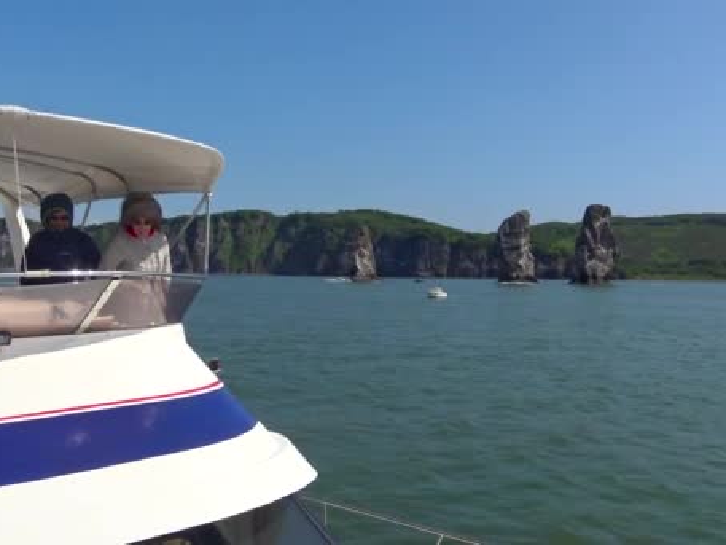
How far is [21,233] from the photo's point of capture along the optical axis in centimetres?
790

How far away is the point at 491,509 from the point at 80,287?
8528 millimetres

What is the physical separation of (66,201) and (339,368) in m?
22.4

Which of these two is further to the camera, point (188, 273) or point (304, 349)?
point (304, 349)

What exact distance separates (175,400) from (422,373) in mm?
22470

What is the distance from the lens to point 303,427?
16.1 m

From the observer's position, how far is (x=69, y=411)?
135 inches

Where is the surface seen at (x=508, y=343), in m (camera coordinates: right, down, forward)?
(8.06, 3.93, 38.44)

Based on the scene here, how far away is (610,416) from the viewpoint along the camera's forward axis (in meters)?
18.7

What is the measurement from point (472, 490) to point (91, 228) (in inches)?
310

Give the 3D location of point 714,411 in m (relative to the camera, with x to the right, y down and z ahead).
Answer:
(9.93, 3.95, 19.79)

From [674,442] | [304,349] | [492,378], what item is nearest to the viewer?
[674,442]

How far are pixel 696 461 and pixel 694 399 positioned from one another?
8.37 meters

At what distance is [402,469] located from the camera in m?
12.8

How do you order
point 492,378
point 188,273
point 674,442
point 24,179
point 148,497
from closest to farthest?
1. point 148,497
2. point 188,273
3. point 24,179
4. point 674,442
5. point 492,378

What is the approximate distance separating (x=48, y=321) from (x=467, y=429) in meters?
13.5

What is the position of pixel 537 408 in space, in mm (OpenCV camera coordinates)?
(4867, 3806, 19412)

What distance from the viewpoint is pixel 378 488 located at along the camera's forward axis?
11627mm

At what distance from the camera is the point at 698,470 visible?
44.6 ft

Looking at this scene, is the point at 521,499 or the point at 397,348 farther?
the point at 397,348

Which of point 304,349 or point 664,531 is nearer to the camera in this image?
point 664,531

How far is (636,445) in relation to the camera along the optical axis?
1546cm

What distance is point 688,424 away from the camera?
17954 millimetres
